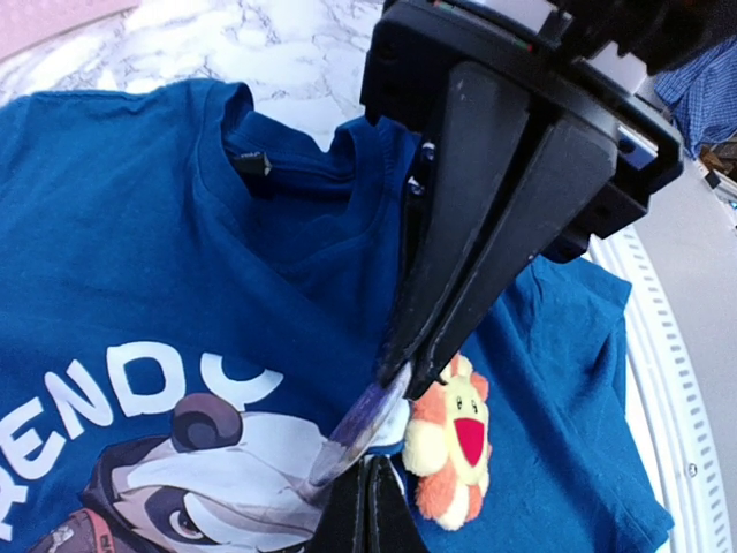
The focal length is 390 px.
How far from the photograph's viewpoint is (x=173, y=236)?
0.534ft

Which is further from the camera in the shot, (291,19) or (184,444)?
(291,19)

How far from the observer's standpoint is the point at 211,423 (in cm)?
12.9

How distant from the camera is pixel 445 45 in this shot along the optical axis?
0.08 meters

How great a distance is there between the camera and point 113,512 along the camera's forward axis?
10.3 centimetres

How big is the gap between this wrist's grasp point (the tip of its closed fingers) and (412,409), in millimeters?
27

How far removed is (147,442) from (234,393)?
0.04 m

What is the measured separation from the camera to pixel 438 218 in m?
0.08

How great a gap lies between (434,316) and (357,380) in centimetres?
6.6

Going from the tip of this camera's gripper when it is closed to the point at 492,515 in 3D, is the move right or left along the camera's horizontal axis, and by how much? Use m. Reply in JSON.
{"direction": "right", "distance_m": 0.051}

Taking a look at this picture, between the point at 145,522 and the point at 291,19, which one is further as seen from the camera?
the point at 291,19

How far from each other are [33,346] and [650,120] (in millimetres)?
235

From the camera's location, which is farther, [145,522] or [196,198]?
[196,198]

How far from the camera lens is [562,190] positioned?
0.08 meters

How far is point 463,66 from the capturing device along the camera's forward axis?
8.3 cm

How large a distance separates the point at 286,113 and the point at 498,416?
0.22m

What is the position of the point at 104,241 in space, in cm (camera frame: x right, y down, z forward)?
(-12.1, -1.3, 15.4)

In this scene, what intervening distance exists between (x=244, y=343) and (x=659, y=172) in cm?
15.9

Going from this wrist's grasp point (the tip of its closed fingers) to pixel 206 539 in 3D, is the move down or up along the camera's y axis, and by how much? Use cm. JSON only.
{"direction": "down", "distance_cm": 3.9}

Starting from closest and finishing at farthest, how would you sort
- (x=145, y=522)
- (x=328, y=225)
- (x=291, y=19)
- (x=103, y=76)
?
(x=145, y=522)
(x=328, y=225)
(x=103, y=76)
(x=291, y=19)

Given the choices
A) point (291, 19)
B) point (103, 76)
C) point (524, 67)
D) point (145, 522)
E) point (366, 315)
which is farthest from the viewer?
point (291, 19)

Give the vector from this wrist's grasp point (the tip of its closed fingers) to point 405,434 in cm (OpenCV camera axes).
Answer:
(1.2, -0.4, 1.5)

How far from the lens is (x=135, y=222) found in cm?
16.1

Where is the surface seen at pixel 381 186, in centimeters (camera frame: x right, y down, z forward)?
(0.8, -4.0, 18.6)

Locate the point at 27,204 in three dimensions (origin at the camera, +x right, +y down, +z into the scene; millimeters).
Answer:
(-179, -35, 153)

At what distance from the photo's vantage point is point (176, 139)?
18.8 cm

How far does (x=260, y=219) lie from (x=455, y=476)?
0.457 ft
